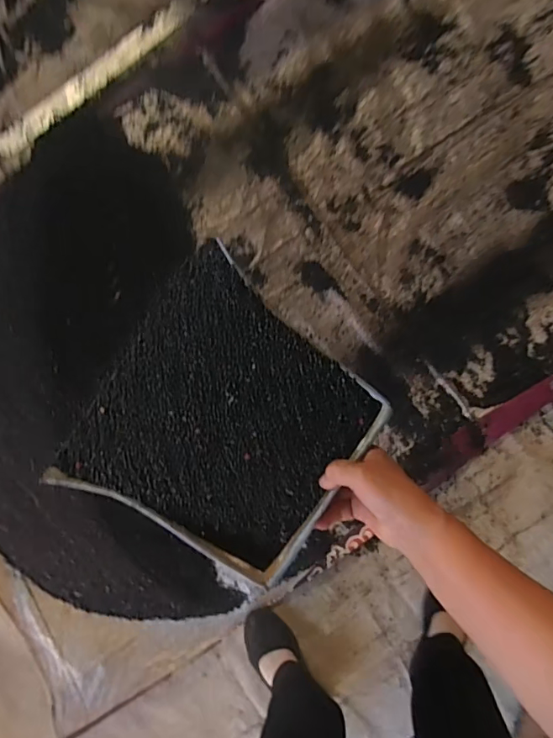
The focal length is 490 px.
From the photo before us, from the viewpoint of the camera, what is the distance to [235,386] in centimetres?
44.8

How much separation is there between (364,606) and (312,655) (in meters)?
0.133

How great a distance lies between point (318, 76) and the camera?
0.988 metres

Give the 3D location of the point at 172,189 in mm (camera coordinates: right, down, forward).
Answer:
(-212, -367, 1009)

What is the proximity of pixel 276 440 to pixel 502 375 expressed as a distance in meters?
0.640

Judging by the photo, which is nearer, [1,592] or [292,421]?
[292,421]

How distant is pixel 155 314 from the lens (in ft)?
1.527

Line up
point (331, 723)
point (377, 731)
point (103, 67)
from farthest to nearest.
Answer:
point (103, 67) → point (377, 731) → point (331, 723)

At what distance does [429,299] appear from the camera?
95.9 centimetres

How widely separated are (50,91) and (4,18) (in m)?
0.183

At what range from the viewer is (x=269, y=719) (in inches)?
32.02

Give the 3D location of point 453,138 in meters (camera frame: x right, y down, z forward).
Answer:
(0.345, -0.450, 0.961)

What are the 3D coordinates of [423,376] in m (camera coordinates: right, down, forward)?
(0.284, 0.014, 0.948)

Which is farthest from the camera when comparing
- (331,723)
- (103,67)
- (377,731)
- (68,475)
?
(103,67)

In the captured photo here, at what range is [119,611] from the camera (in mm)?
963

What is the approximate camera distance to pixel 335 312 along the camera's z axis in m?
0.971

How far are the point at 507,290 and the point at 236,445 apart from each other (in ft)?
2.361

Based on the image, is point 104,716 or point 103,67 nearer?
point 104,716

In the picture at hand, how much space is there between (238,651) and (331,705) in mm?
189

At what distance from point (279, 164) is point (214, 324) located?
25.99 inches

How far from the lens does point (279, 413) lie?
0.454m

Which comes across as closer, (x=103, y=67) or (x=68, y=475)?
(x=68, y=475)

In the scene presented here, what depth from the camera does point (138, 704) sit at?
953 mm
